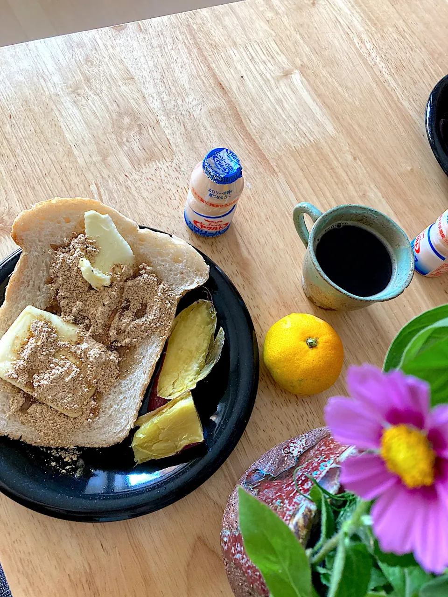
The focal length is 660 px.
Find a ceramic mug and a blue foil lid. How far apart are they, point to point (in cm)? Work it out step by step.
Ceramic mug: pixel (367, 222), depth ≈ 53.0 cm
Blue foil lid: pixel (222, 166), depth ≈ 50.6 cm
Difference in the image plane ≈ 12.2 cm
Depth difference = 53.0 - 50.6 = 2.4 cm
Total distance = √(difference in the image plane² + depth difference²) = √(12.2² + 2.4²) = 12.4 cm
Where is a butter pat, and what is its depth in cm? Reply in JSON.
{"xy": [106, 249], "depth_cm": 51.2}
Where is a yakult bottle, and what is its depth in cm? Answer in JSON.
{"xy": [214, 193], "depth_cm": 51.7}
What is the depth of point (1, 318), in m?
0.51
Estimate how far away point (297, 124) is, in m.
0.62
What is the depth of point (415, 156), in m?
0.63
